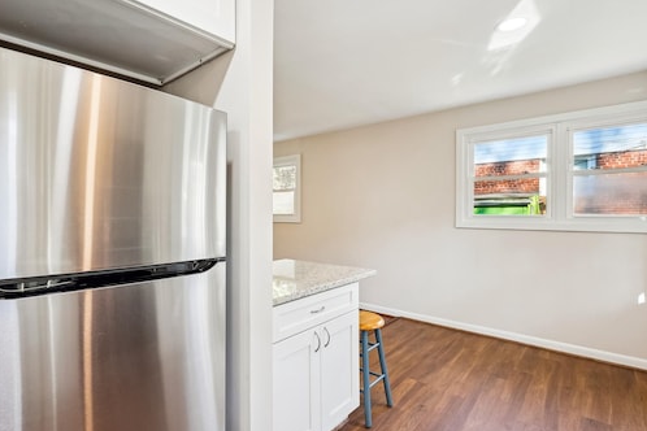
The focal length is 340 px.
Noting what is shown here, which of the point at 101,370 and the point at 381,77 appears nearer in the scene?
the point at 101,370

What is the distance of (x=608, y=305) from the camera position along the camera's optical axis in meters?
3.11

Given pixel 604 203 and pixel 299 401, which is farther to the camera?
pixel 604 203

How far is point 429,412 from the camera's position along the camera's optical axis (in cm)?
227

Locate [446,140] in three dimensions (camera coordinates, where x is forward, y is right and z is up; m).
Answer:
(3.93, 1.36, 0.84)

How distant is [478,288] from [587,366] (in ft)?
3.35

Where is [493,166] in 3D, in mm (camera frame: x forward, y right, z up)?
(3716, 1757, 513)

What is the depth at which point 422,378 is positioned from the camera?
2.71m

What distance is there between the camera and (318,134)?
495 centimetres

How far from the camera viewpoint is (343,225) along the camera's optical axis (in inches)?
188

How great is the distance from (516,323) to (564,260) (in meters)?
0.76

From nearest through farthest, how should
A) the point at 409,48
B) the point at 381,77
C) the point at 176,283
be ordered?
the point at 176,283, the point at 409,48, the point at 381,77

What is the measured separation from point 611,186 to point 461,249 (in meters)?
1.35

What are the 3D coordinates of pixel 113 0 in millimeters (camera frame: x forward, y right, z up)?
(960, -632, 645)

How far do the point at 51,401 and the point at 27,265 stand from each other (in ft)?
1.13

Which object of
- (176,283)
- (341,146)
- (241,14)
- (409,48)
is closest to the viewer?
(176,283)

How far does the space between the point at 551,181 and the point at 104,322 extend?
148 inches

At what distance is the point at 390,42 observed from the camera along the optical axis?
233cm

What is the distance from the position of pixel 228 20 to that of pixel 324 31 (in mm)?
1101

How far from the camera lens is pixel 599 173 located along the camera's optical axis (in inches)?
125

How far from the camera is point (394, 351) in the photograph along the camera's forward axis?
3.22 meters

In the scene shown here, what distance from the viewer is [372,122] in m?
4.39

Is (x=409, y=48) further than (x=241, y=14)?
Yes
